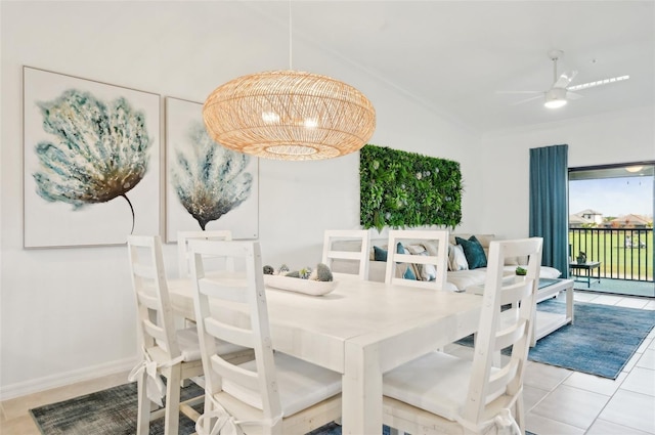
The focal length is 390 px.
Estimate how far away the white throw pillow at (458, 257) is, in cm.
506.2
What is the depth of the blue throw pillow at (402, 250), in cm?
362.7
